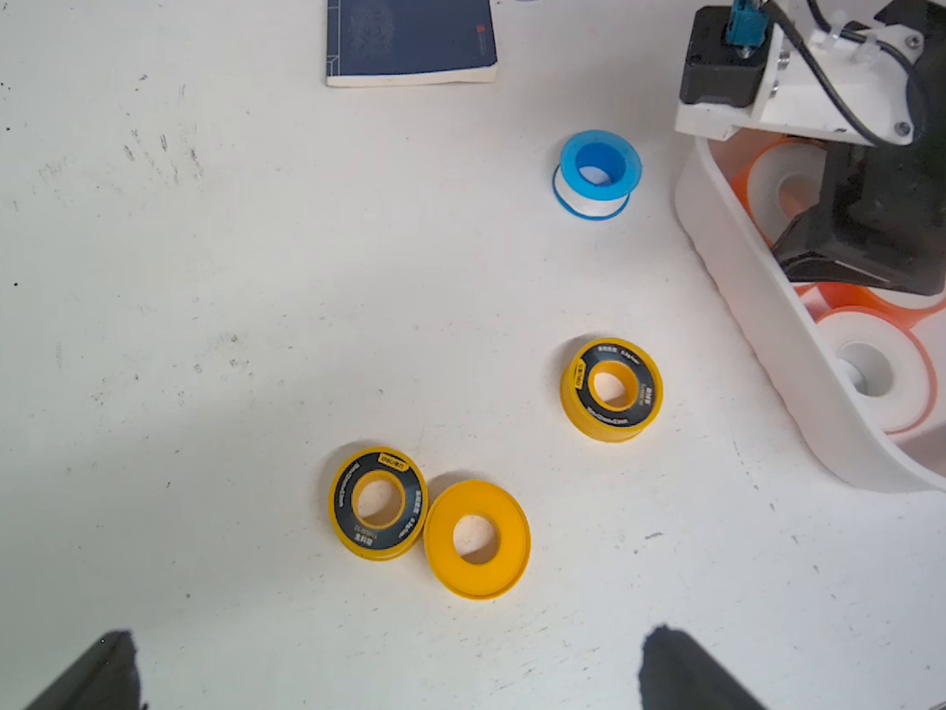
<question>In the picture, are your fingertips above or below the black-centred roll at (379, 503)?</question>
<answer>In the picture, the fingertips are below the black-centred roll at (379, 503).</answer>
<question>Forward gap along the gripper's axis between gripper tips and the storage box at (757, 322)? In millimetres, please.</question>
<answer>About 245 mm, forward only.</answer>
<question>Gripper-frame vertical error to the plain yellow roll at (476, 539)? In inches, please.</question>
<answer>Move 6.0 in down.</answer>
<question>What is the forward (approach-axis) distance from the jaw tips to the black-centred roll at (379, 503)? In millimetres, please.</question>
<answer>About 186 mm.</answer>
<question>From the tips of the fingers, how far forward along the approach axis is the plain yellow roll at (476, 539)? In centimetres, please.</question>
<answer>17.5 cm more.</answer>
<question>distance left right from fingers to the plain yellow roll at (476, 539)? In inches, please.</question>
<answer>About 1.4 in right.</answer>
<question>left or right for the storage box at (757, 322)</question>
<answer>The answer is right.</answer>
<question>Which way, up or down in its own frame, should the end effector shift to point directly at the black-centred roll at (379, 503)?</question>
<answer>The gripper should go down.</answer>
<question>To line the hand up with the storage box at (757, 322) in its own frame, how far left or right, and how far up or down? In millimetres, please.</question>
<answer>The gripper should go 204 mm right and 63 mm down.</answer>
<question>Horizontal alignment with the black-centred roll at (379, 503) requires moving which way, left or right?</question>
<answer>Should be left.</answer>
